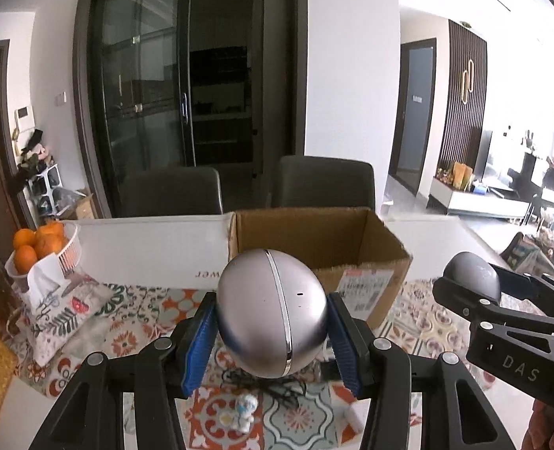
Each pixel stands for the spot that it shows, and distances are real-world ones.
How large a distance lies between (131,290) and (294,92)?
1352 mm

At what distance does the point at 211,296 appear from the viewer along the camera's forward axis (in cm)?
10.8

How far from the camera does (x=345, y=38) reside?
1.083 metres

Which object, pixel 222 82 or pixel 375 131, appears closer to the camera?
pixel 375 131

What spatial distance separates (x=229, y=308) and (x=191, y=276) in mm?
415

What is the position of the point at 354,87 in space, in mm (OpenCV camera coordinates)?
(468, -837, 1251)

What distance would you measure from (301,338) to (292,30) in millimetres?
1669

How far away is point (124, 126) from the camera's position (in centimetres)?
137.2

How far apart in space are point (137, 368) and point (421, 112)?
13.930 feet

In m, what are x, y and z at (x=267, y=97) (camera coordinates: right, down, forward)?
(-0.061, -0.857, 1.468)

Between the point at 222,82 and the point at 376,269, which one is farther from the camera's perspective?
the point at 222,82

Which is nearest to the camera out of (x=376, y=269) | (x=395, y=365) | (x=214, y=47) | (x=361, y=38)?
(x=395, y=365)

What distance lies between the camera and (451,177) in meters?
2.162

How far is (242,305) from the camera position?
0.305 ft

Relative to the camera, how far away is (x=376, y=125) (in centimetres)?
137.8

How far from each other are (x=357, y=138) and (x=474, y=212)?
199.5cm

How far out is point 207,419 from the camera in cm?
22.9

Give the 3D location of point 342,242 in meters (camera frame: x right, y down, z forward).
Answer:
(0.116, 0.031, 0.421)

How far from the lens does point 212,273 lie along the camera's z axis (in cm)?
48.3

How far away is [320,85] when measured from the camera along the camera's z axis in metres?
1.240

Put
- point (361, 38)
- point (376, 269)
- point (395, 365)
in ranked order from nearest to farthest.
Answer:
1. point (395, 365)
2. point (376, 269)
3. point (361, 38)

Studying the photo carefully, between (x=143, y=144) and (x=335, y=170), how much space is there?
1.364 m

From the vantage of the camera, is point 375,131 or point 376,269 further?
point 375,131
